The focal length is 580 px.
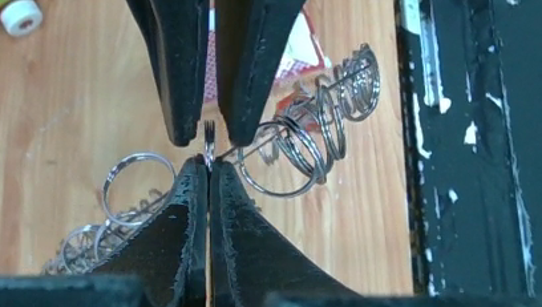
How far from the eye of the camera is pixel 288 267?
0.084 m

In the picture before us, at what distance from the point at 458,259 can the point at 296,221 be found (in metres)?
0.108

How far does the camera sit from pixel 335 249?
0.389 m

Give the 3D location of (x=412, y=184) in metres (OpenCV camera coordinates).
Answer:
(0.096, 0.020, 0.413)

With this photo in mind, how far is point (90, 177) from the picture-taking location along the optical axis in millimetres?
384

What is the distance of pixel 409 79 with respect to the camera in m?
0.413

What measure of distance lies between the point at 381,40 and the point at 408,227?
0.131m

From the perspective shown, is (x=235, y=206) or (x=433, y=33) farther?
(x=433, y=33)

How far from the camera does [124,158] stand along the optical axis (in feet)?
1.268

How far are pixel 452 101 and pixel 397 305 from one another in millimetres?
396

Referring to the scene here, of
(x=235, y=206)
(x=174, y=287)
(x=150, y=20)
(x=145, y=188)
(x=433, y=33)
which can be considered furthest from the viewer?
(x=433, y=33)

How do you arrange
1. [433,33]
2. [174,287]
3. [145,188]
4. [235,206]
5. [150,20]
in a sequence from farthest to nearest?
[433,33], [145,188], [150,20], [235,206], [174,287]

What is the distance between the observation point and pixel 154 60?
5.35 inches

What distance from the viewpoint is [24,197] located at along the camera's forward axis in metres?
0.378

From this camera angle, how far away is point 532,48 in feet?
1.369

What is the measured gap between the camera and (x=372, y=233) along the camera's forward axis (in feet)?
1.289

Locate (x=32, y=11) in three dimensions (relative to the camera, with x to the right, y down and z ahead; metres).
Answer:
(-0.165, -0.098, 0.375)

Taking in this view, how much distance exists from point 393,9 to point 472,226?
16.1 centimetres

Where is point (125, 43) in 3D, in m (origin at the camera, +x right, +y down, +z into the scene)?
(-0.105, -0.079, 0.399)

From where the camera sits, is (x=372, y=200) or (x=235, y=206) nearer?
(x=235, y=206)

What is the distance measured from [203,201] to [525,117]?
352 mm

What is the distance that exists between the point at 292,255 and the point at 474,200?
0.338 meters

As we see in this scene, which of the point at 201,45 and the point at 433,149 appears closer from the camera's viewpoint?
the point at 201,45
